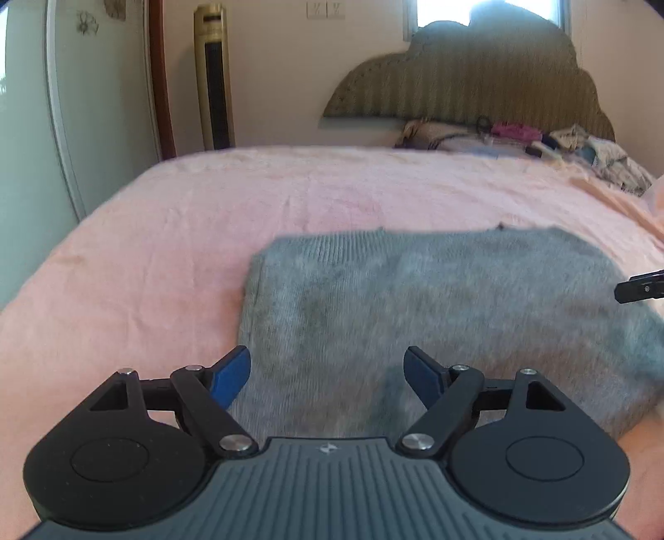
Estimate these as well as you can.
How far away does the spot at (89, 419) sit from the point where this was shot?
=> about 5.5 cm
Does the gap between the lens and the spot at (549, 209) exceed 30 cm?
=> yes
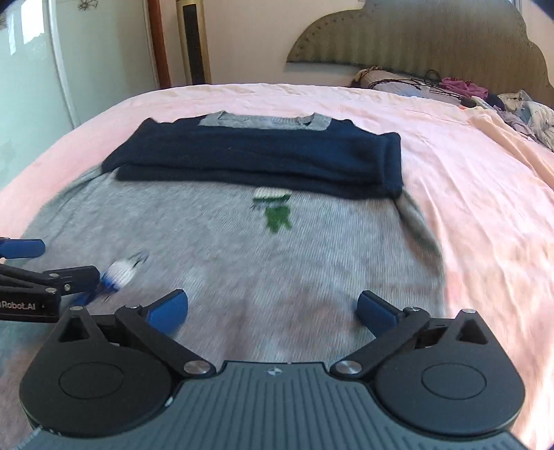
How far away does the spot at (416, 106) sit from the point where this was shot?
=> about 45.9 cm
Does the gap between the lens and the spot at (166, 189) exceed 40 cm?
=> no
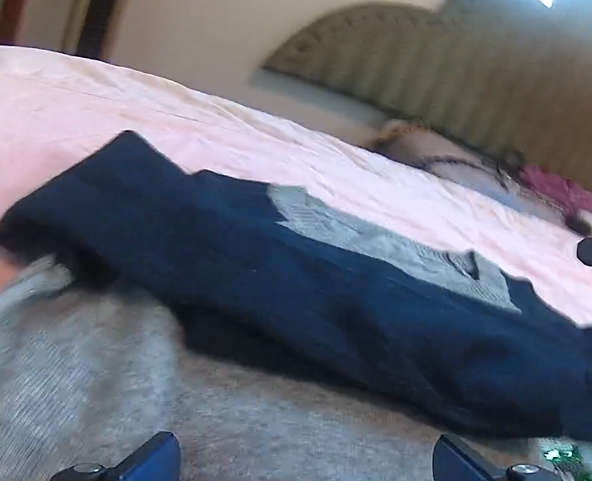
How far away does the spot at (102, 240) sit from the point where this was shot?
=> about 19.5 cm
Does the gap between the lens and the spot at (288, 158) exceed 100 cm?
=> no
